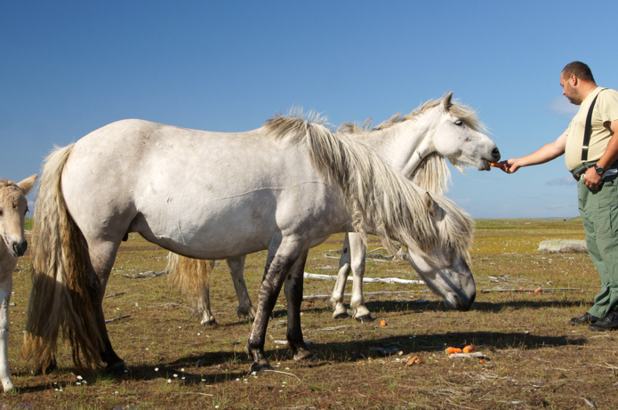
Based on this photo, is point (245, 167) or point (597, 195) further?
point (597, 195)

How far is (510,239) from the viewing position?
42942mm

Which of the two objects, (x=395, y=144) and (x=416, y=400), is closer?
(x=416, y=400)

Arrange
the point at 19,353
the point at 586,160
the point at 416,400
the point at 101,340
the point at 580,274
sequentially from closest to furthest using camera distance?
1. the point at 416,400
2. the point at 101,340
3. the point at 19,353
4. the point at 586,160
5. the point at 580,274

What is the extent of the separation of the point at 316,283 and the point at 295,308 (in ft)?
26.9

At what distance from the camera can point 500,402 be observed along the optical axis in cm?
504

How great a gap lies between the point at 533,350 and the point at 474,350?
2.24 feet

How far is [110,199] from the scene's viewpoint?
599 centimetres

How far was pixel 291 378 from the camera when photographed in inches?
232

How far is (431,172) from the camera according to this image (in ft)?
32.9

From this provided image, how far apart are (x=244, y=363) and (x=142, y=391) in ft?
5.07

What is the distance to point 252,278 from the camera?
16.6 metres

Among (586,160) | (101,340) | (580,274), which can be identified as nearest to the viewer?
(101,340)

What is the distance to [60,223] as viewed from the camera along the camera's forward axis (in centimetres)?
607

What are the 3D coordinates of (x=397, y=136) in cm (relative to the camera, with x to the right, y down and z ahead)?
(151, -118, 1004)

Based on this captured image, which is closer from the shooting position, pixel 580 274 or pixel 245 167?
pixel 245 167

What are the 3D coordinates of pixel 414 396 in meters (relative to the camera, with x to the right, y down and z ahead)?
(0.96, 1.75, 5.21)

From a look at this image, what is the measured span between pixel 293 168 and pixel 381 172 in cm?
122

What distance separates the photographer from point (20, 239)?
506 centimetres

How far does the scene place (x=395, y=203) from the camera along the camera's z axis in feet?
23.2

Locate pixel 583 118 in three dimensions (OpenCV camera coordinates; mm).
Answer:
(3908, -1224, 8452)

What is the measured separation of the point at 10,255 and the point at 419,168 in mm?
6793

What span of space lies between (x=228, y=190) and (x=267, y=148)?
0.76 meters
